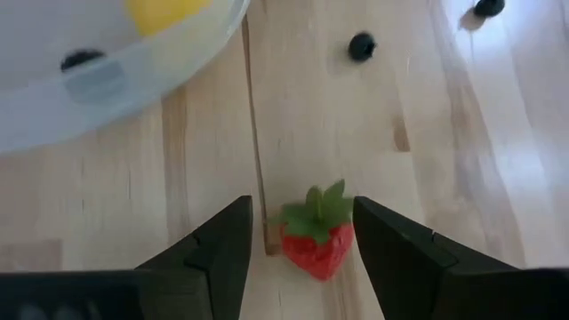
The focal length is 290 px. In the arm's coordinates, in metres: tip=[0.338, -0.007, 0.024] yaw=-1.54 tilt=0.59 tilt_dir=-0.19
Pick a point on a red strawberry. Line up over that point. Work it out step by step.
Red strawberry: pixel (316, 236)
Going straight down, the gripper lands at: (296, 211)
Offset right in the picture ≈ 0.008 m
Offset up in the picture ≈ -0.011 m
Picture right, in the arm's axes = (cos(yaw), sin(yaw)) = (cos(-1.54), sin(-1.54)) = (0.031, -1.000)
Picture up, in the arm's axes = (-sin(yaw), cos(yaw)) = (1.000, 0.031)
Move = offset right * picture right + offset up * picture up = 0.008 * (0.031, -1.000) + (-0.011) * (1.000, 0.031) = (-0.011, -0.008) m
Target = tip + move = (0.338, -0.007) + (-0.011, -0.008) = (0.327, -0.015) m
Length of the move = sqrt((-0.011)^2 + (-0.008)^2) = 0.014 m
Lined up to begin with (within 0.02 m)? 0.014 < 0.02, so yes
